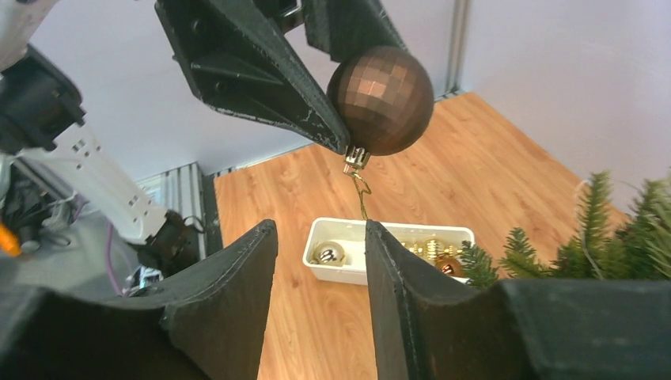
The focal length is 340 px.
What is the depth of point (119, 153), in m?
0.784
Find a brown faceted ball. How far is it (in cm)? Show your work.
Position in the image: (378, 91)
Edge pixels: (362, 54), (408, 147)
Span in pixels = sqrt((408 - 362)^2 + (147 - 54)^2) = 104 px
Actual span ≈ 4.3 cm
Depth = focal length * actual span / span in pixels = 340 * 4.3 / 104 = 14.1 cm
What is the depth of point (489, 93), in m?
0.840
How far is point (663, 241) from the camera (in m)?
0.148
